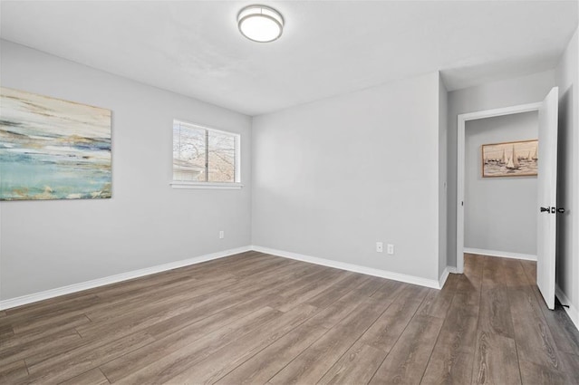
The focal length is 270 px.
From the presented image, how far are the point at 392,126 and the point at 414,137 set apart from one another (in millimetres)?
311

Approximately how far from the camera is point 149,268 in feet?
11.6

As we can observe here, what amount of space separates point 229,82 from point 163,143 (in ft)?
4.09

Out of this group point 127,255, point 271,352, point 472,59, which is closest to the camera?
point 271,352

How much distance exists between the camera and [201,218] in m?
4.19

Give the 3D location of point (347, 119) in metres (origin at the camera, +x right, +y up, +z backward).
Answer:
(0.83, 1.04, -3.81)

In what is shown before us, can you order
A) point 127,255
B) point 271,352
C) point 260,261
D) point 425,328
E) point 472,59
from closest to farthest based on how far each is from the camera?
point 271,352
point 425,328
point 472,59
point 127,255
point 260,261

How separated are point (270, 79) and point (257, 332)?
2796 mm

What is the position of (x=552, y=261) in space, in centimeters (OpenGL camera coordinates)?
(243, -64, -249)

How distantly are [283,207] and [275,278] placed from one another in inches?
57.4

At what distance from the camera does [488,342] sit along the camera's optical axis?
196cm

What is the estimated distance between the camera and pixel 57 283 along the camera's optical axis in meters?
2.79

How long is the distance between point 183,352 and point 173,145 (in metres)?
2.87

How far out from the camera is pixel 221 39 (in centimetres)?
245

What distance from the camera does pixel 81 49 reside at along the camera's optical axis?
8.68 feet

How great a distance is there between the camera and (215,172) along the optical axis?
4.52 m

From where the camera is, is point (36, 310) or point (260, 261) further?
point (260, 261)

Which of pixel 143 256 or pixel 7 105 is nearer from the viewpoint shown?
pixel 7 105

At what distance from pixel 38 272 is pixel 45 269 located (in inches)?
2.2

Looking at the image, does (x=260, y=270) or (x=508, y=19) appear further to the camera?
(x=260, y=270)

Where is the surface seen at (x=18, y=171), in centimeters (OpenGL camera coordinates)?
(-257, 20, -254)

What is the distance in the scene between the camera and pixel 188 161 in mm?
4145

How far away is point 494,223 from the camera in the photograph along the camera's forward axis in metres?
4.59
